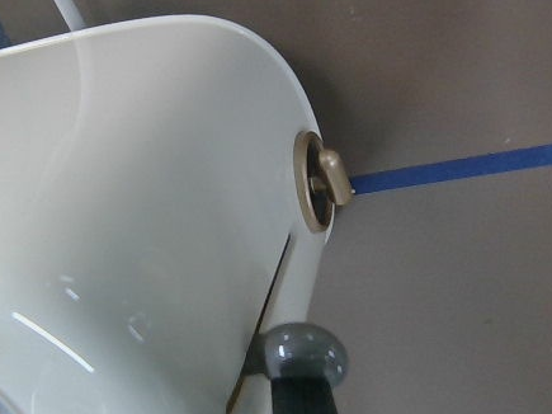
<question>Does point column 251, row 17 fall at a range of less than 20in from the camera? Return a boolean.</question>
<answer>True</answer>
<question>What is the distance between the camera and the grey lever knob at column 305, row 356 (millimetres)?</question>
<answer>158</answer>
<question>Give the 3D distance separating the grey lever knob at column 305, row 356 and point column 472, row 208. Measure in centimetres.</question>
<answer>14.2</answer>
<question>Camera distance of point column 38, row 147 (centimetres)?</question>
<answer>15.9</answer>
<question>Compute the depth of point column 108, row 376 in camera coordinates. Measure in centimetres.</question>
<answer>13.0</answer>
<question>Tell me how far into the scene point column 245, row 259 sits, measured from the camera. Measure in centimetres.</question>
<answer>17.8</answer>
